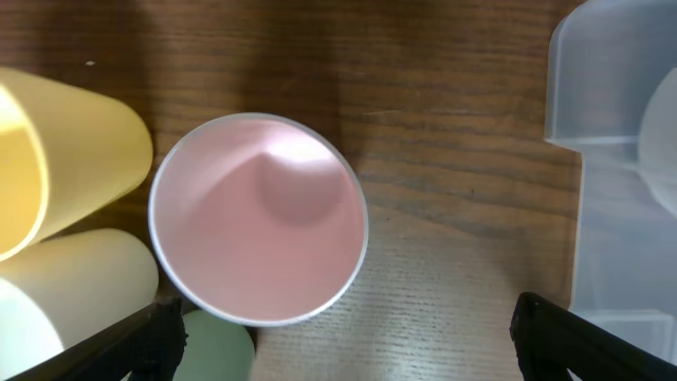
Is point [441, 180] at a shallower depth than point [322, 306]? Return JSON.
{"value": false}
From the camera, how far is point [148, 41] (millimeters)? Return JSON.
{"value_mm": 192}
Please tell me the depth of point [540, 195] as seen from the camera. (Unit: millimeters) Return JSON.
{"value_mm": 195}
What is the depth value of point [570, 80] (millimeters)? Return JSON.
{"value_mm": 182}
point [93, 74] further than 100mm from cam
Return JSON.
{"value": true}
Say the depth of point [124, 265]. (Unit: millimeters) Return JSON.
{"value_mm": 185}
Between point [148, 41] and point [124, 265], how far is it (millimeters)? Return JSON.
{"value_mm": 125}
